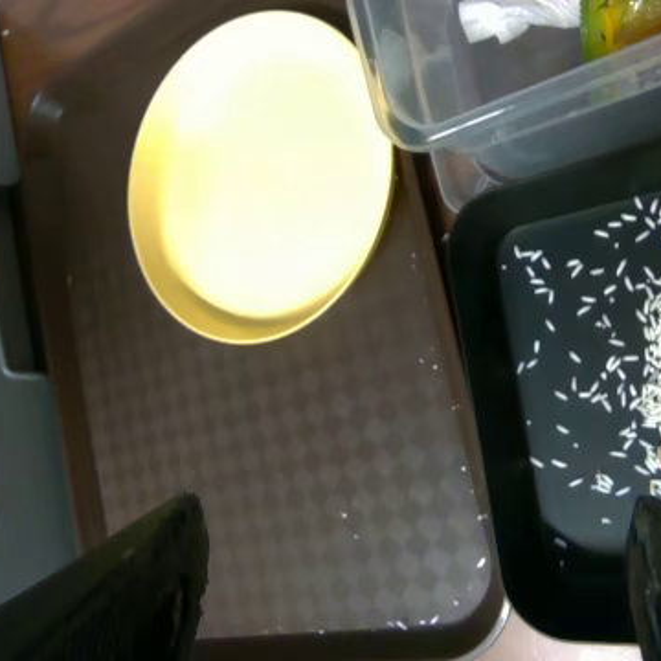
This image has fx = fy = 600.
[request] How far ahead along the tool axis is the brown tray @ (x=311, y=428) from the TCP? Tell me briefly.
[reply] It's 8.2 inches.
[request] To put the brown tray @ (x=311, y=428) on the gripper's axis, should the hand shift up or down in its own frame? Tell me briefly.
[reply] It's down.
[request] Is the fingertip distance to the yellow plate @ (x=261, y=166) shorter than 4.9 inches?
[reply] no
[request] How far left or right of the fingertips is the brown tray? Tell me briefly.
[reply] Just about 2.2 inches to the left.
